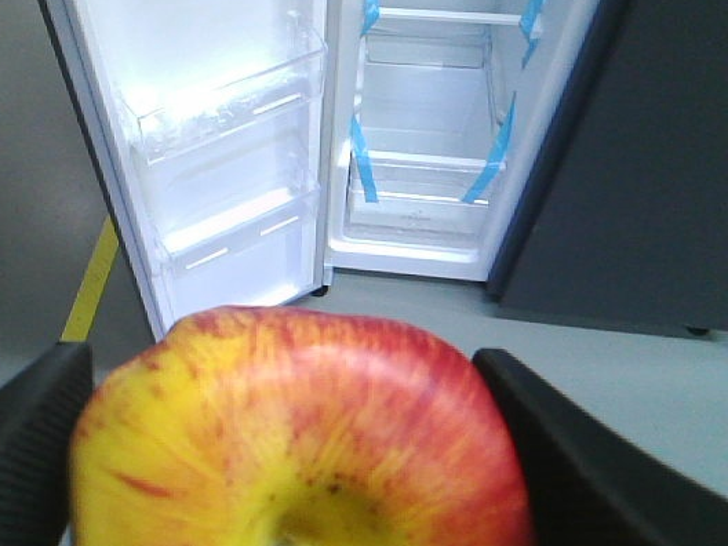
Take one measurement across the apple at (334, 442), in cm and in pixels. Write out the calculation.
Physical size ~ 6.0 cm
Endpoints: (73, 442), (512, 442)
Apparent size = 512 - 73 = 439 px
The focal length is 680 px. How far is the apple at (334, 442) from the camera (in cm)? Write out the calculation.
Distance from the camera = focal length * physical size / apparent size = 680 * 6.0 / 439 = 9.3 cm
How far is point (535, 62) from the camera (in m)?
1.18
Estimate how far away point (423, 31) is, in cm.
157.1
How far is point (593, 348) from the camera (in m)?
1.46
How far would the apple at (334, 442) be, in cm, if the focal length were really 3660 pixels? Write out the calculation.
Distance from the camera = focal length * physical size / apparent size = 3660 * 6.0 / 439 = 50.0 cm
